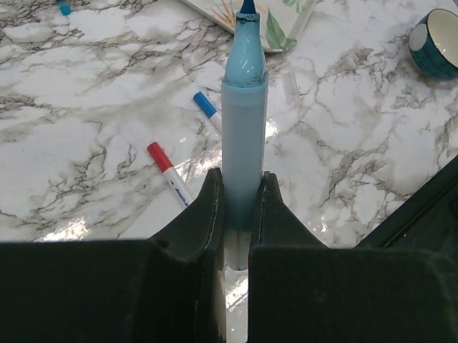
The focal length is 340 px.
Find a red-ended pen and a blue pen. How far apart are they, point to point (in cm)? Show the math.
Red-ended pen: pixel (155, 150), depth ≈ 34.0 cm
Blue pen: pixel (245, 80), depth ≈ 10.1 cm
Offset across the image ≈ 10.4 cm
Depth offset = 34.0 − 10.1 = 23.9 cm
Total distance = √(offset across the image² + depth offset²) = √(10.4² + 23.9²) = 26.1 cm
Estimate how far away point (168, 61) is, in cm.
38.8
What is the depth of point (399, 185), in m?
0.458
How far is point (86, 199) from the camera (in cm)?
30.7
